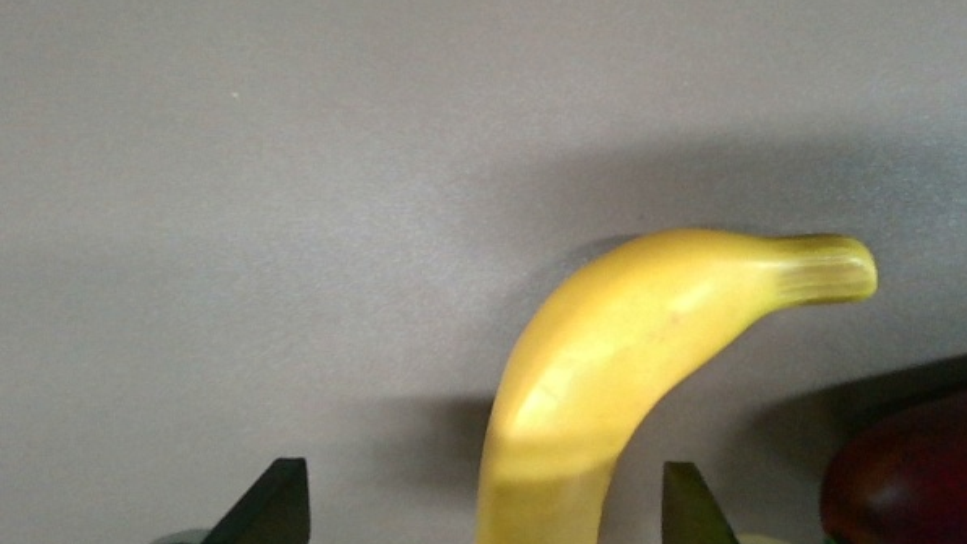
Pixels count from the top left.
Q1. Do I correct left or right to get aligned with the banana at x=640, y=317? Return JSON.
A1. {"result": "right"}

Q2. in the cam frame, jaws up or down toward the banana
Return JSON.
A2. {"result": "up"}

